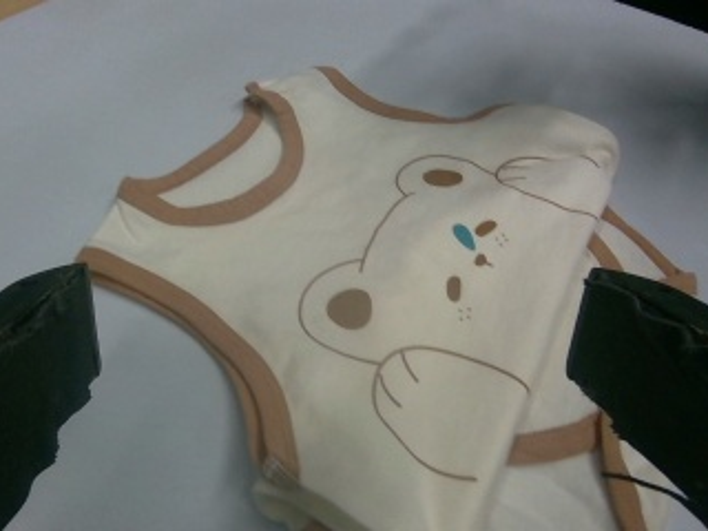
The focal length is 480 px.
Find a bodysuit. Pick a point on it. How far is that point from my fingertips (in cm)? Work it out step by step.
Where the fingertips would meet: pixel (328, 297), depth ≈ 11.4 cm
Bodysuit: pixel (372, 275), depth ≈ 23.8 cm
Forward = object depth − fingertip depth = 23.8 − 11.4 = 12.4 cm
Right of the fingertips ≈ 3.2 cm
Down from the fingertips ≈ -0.3 cm
Straight-line distance = √(forward² + right² + down²) = √(12.4² + 3.2² + (-0.3)²) = 12.8 cm
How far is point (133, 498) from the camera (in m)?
0.175
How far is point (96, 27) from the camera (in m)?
0.355
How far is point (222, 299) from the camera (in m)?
0.226
